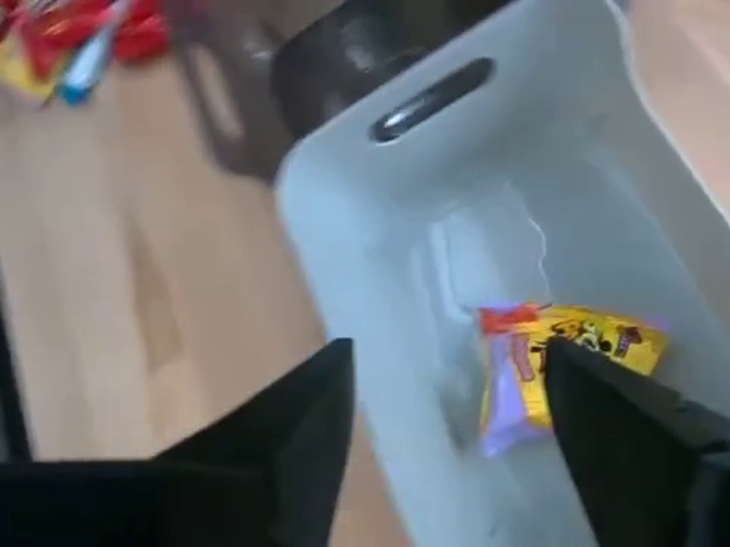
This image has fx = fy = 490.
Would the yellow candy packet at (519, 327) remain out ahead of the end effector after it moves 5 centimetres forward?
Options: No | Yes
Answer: Yes
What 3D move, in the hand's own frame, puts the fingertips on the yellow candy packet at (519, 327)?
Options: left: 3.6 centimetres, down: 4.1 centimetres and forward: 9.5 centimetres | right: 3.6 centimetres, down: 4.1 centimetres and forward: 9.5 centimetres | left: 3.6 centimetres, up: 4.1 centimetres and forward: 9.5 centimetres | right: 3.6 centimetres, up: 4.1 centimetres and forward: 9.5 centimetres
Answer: right: 3.6 centimetres, down: 4.1 centimetres and forward: 9.5 centimetres
